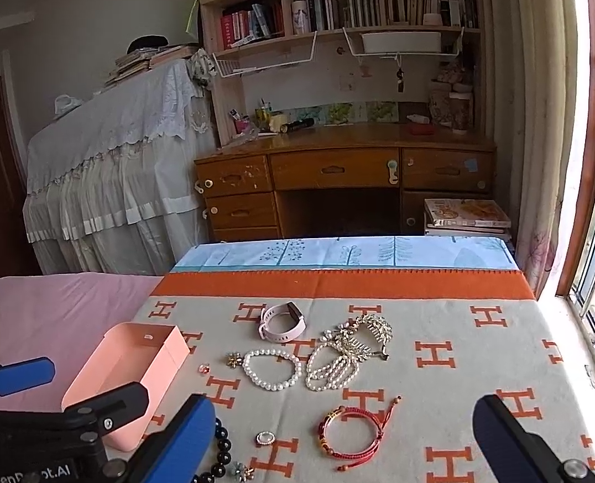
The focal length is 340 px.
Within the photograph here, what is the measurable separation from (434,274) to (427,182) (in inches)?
28.82

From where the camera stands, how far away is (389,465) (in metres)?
0.253

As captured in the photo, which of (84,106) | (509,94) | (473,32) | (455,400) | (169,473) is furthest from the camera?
(84,106)

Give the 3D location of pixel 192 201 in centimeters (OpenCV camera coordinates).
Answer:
(-48.5, -19.6, 151.6)

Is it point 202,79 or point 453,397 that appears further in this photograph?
point 202,79

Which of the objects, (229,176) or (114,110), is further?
(114,110)

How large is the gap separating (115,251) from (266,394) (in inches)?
60.85

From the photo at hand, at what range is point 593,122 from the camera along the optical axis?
0.597 metres

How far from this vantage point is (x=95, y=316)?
0.812 metres

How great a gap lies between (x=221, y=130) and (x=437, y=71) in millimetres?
1058

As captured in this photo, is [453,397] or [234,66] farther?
[234,66]

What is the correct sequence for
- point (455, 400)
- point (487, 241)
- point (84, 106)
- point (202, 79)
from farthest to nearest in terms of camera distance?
1. point (84, 106)
2. point (202, 79)
3. point (487, 241)
4. point (455, 400)

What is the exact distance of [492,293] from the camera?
439mm

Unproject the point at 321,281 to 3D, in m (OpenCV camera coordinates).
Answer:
(0.039, 0.063, 0.541)

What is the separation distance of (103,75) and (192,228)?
3.874 ft

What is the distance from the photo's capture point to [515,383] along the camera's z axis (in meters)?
0.295

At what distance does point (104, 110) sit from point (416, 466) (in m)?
1.957

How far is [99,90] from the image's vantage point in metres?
1.636

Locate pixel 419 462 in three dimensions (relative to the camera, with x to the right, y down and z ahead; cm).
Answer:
(10.9, 20.1, 24.7)

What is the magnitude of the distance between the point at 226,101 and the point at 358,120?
2.146 feet

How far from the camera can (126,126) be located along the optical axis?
4.736 feet

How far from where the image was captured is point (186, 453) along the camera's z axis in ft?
0.276

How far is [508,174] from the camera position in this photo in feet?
3.157
